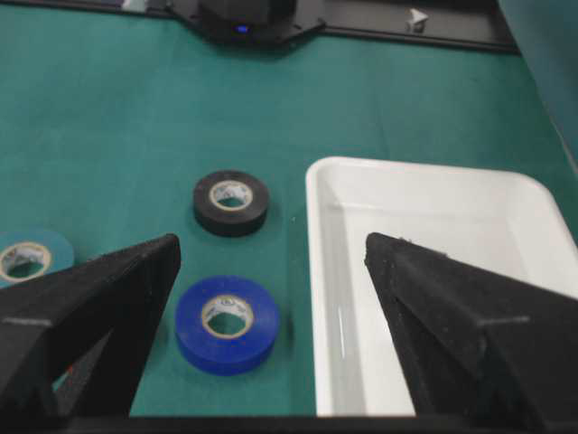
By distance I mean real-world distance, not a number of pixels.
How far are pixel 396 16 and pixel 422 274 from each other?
78.3 centimetres

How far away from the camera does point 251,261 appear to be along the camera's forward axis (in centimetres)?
47.5

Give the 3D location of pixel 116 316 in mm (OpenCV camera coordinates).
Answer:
(-33, 18, 114)

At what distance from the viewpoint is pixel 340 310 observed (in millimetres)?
448

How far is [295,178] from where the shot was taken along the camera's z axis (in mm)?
554

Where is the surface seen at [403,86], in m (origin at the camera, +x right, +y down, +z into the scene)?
(0.138, -0.164, 0.696)

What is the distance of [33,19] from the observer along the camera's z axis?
69.3 cm

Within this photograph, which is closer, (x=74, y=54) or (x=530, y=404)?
(x=530, y=404)

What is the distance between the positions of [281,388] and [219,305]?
0.248ft

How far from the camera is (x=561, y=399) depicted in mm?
77

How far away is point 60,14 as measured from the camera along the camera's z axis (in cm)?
71.1

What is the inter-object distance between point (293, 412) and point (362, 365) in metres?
0.063

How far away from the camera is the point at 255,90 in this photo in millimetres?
649

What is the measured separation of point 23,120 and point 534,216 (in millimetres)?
484

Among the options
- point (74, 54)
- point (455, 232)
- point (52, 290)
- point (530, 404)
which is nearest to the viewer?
point (530, 404)

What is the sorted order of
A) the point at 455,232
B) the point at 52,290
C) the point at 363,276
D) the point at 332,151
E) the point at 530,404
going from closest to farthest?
1. the point at 530,404
2. the point at 52,290
3. the point at 363,276
4. the point at 455,232
5. the point at 332,151

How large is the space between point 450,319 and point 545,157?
0.597m

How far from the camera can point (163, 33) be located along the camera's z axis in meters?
0.709

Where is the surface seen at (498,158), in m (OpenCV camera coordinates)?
(0.223, -0.070, 0.620)

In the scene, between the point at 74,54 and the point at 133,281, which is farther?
the point at 74,54

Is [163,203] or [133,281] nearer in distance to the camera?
[133,281]

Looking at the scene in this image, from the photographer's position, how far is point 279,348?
0.421 m

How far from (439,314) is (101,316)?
6.0 centimetres
